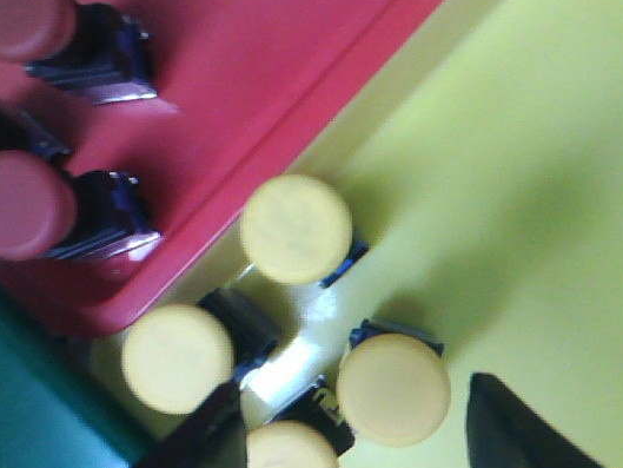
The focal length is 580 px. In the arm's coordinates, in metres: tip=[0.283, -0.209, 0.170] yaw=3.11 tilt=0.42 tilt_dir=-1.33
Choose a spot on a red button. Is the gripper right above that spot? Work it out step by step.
Red button: at (27, 202)
Spot straight below the gripper: (393, 371)
Offset right in the picture ≈ -0.122 m
Offset up in the picture ≈ 0.061 m
Picture right, in the arm's axes = (cos(yaw), sin(yaw)) = (cos(3.11), sin(3.11)) = (-1.000, 0.032)
Picture up, in the arm's axes = (-sin(yaw), cos(yaw)) = (-0.032, -1.000)
Move = offset right × picture right + offset up × picture up = -0.122 × (-1.000, 0.032) + 0.061 × (-0.032, -1.000) = (0.120, -0.065) m
New position = tip + move = (0.283, -0.209) + (0.120, -0.065) = (0.403, -0.274) m
Distance to move = √(0.120² + (-0.065)²) = 0.136 m
Lined up (within 0.02 m)? 0.136 ≥ 0.02, so no
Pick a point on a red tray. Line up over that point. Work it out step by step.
Red tray: at (257, 71)
Spot straight below the gripper: (393, 371)
Offset right in the picture ≈ -0.064 m
Offset up in the picture ≈ 0.131 m
Picture right, in the arm's axes = (cos(yaw), sin(yaw)) = (cos(3.11), sin(3.11)) = (-1.000, 0.032)
Picture up, in the arm's axes = (-sin(yaw), cos(yaw)) = (-0.032, -1.000)
Move = offset right × picture right + offset up × picture up = -0.064 × (-1.000, 0.032) + 0.131 × (-0.032, -1.000) = (0.060, -0.133) m
New position = tip + move = (0.283, -0.209) + (0.060, -0.133) = (0.343, -0.342) m
Distance to move = √(0.060² + (-0.133)²) = 0.146 m
Already lined up (within 0.02 m)? 0.146 ≥ 0.02, so no
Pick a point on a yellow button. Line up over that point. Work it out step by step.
Yellow button: at (179, 345)
Spot straight below the gripper: (393, 371)
Offset right in the picture ≈ -0.072 m
Offset up in the picture ≈ 0.011 m
Picture right, in the arm's axes = (cos(yaw), sin(yaw)) = (cos(3.11), sin(3.11)) = (-1.000, 0.032)
Picture up, in the arm's axes = (-sin(yaw), cos(yaw)) = (-0.032, -1.000)
Move = offset right × picture right + offset up × picture up = -0.072 × (-1.000, 0.032) + 0.011 × (-0.032, -1.000) = (0.072, -0.013) m
New position = tip + move = (0.283, -0.209) + (0.072, -0.013) = (0.355, -0.222) m
Distance to move = √(0.072² + (-0.013)²) = 0.073 m
Already lined up (within 0.02 m)? 0.073 ≥ 0.02, so no
